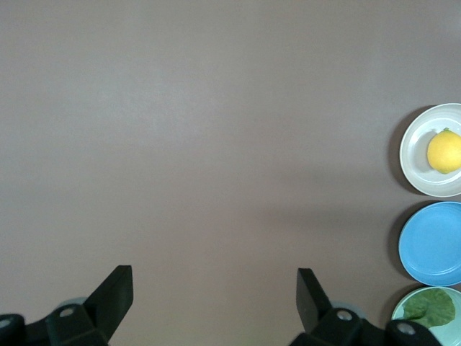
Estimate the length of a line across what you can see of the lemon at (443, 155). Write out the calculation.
True span ~ 8.9 cm
Opposite edges: (443, 130), (443, 173)
Apparent span = 173 - 130 = 43 px
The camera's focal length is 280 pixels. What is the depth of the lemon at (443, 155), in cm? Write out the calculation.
Distance = focal length * true span / apparent span = 280 * 8.9 / 43 = 58.0 cm
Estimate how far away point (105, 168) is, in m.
0.633
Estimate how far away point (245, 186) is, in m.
0.631
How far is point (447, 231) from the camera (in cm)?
62.4
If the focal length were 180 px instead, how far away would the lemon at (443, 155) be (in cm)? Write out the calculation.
Distance = focal length * true span / apparent span = 180 * 8.9 / 43 = 37.3 cm
